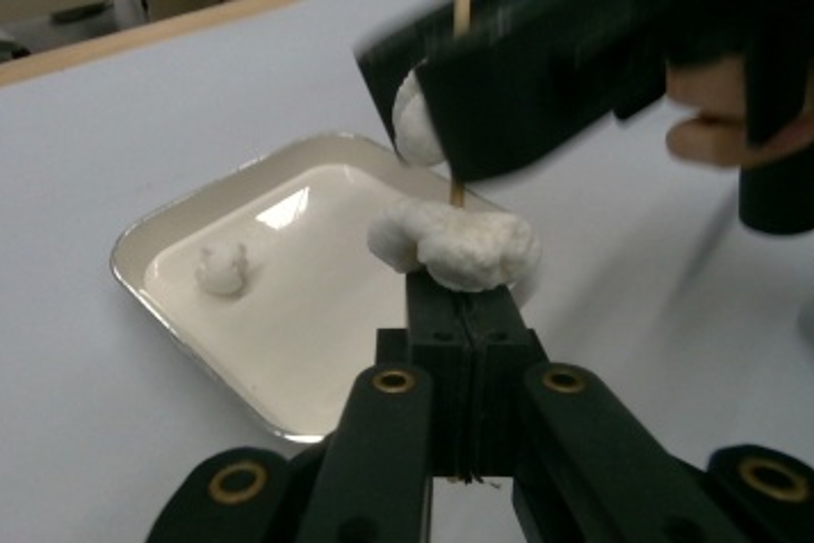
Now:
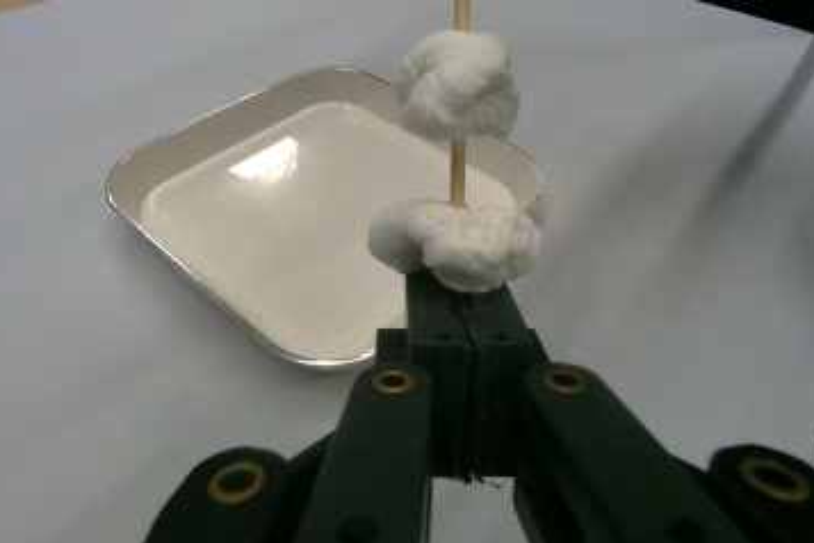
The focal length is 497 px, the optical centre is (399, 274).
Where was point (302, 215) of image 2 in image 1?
[298, 281]
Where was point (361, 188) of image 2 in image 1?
[358, 252]
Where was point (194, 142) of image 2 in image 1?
[197, 209]
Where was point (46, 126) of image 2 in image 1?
[58, 193]
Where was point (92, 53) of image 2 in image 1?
[106, 119]
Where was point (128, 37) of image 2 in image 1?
[141, 102]
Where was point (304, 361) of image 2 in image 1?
[294, 437]
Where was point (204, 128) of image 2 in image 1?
[206, 196]
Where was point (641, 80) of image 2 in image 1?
[639, 134]
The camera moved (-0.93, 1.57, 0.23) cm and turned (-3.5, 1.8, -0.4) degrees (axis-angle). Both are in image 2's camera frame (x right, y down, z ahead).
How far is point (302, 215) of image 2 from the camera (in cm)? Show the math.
In image 1: (298, 281)
Lens distortion: small
Without the rotation = (298, 281) rotated by (3.5, -1.8, 0.4) degrees = (282, 250)
Disparity in y = 250 - 215 = 35 px
Pixels from centre = 250 - 274 = -24 px
Depth = (focal length * move down - pixels from centre * move ahead) / disparity = (497 * 1.57 - (-24) * 0.23) / 35 = (780.29 - (-5.52)) / 35 = 785.81 / 35 = 22.5 cm
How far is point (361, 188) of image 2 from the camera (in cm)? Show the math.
In image 1: (358, 252)
Lens distortion: small
Without the rotation = (358, 252) rotated by (3.5, -1.8, 0.4) degrees = (342, 221)
Disparity in y = 221 - 188 = 33 px
Pixels from centre = 221 - 274 = -53 px
Depth = (focal length * move down - pixels from centre * move ahead) / disparity = (497 * 1.57 - (-53) * 0.23) / 33 = (780.29 - (-12.19)) / 33 = 792.48 / 33 = 24.0 cm
